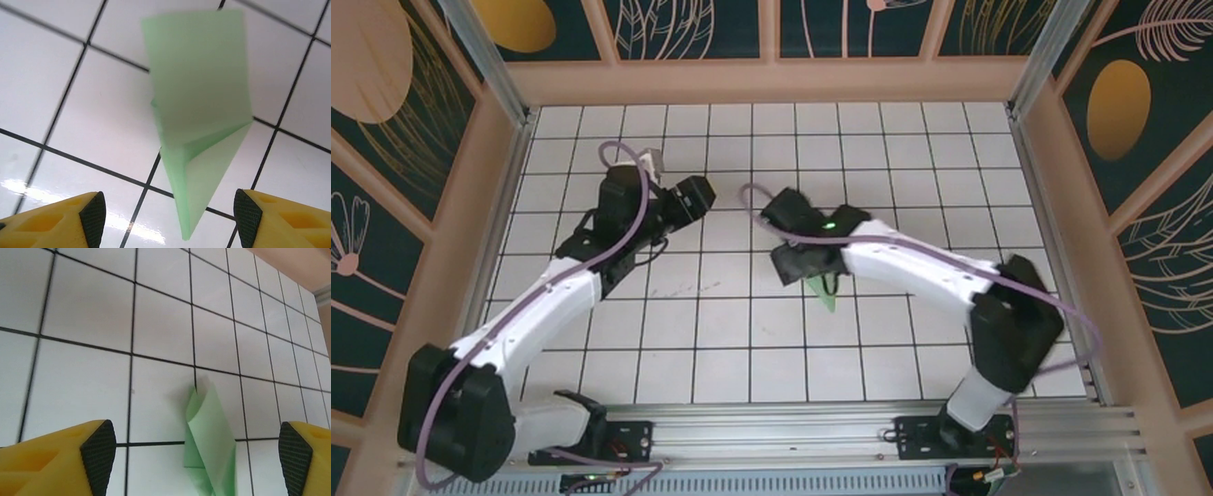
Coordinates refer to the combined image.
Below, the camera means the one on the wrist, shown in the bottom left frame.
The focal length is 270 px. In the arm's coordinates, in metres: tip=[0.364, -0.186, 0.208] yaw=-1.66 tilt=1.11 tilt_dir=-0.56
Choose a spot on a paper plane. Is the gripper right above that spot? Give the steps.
Paper plane: pixel (208, 435)
Going straight down, the gripper lands at: (39, 453)
Offset right in the image ≈ 0.199 m
Offset up in the image ≈ 0.029 m
Image right, in the arm's axes = (cos(yaw), sin(yaw)) = (cos(-1.66), sin(-1.66)) = (-0.089, -0.996)
Image up, in the arm's axes = (-sin(yaw), cos(yaw)) = (0.996, -0.089)
Move = offset right * image right + offset up * image up = 0.199 * (-0.089, -0.996) + 0.029 * (0.996, -0.089) = (0.011, -0.201) m
New position = tip + move = (0.364, -0.186) + (0.011, -0.201) = (0.375, -0.387) m
Length of the move = sqrt(0.011^2 + (-0.201)^2) = 0.201 m
Lined up (within 0.02 m)? 0.201 >= 0.02, so no
